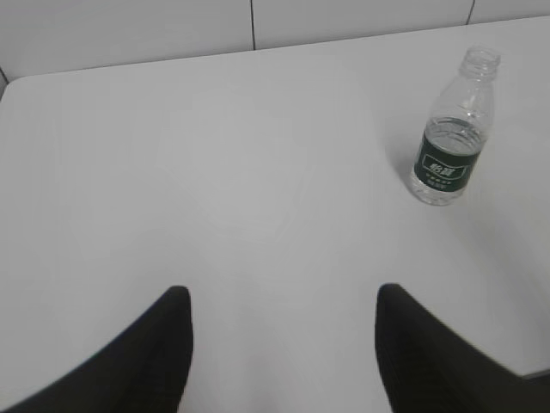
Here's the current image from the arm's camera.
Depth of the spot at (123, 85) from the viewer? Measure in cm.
67.5
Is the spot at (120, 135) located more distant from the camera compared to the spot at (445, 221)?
yes
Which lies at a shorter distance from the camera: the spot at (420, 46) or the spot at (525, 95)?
spot at (525, 95)
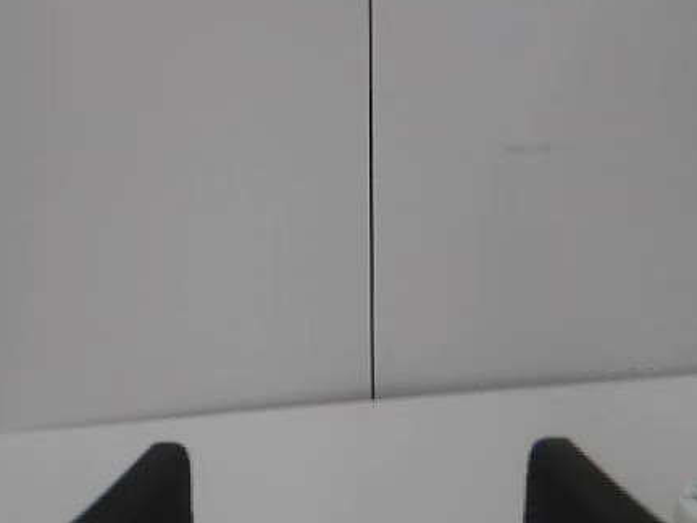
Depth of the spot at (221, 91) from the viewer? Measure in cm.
59.2
